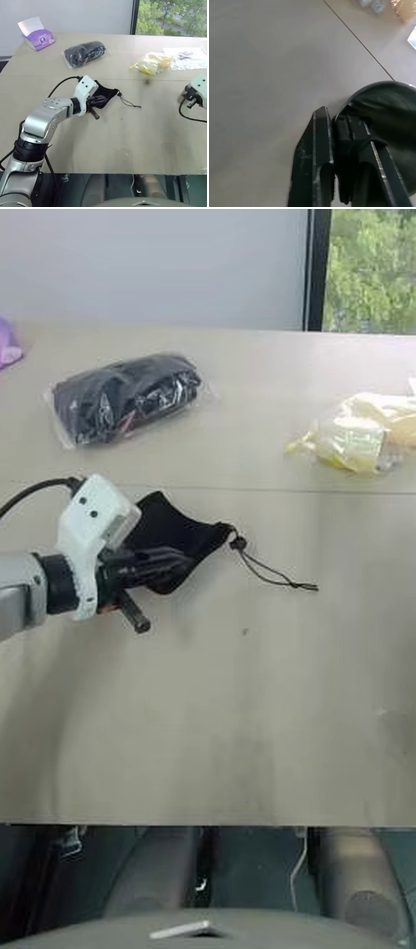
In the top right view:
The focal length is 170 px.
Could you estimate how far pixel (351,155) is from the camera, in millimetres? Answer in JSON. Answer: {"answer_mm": 64}
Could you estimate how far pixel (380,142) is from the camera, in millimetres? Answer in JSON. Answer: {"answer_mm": 63}
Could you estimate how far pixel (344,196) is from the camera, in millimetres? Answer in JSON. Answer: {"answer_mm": 67}
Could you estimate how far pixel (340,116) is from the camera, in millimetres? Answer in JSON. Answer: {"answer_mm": 82}
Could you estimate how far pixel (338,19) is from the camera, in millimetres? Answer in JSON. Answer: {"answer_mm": 208}
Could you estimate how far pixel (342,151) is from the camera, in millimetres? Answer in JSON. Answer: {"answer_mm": 66}
